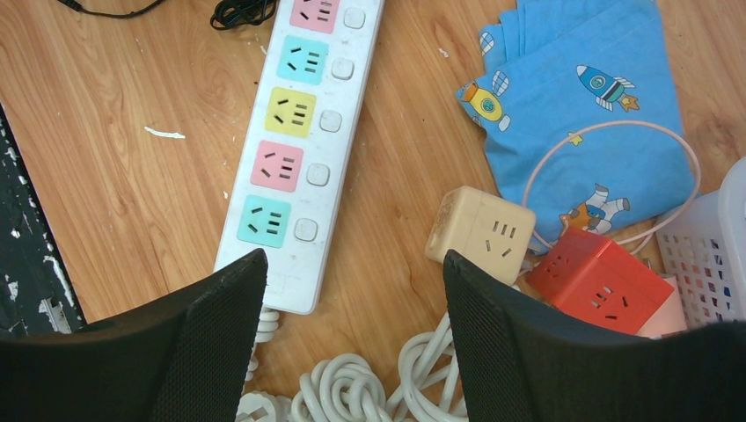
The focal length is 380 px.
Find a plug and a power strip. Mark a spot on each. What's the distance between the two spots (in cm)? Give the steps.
Plug: pixel (483, 228), depth ≈ 25.8 cm
Power strip: pixel (283, 207), depth ≈ 27.9 cm
Gap in the image plane ≈ 14.1 cm
Depth gap = 27.9 - 25.8 = 2.1 cm
Total distance = √(gap in the image plane² + depth gap²) = √(14.1² + 2.1²) = 14.3 cm
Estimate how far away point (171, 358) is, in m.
0.076
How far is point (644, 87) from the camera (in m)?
0.303
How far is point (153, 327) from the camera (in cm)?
7.3
